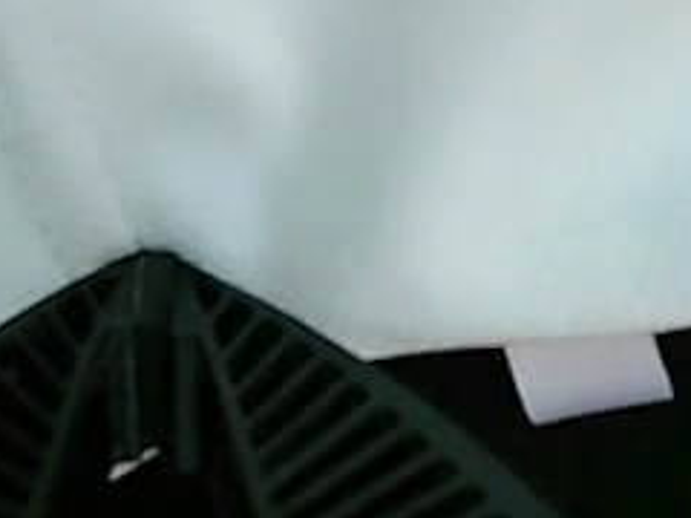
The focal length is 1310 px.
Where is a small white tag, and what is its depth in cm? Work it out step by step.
Location: (571, 378)
Edges: (517, 385), (661, 358)
Apparent span = √((661 − 517)² + (385 − 358)²) = 147 px
Actual span ≈ 1.7 cm
Depth = focal length × actual span / apparent span = 1310 × 1.7 / 147 = 15.1 cm
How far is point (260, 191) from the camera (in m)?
0.150
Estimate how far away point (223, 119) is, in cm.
14.8
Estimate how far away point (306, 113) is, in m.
0.149
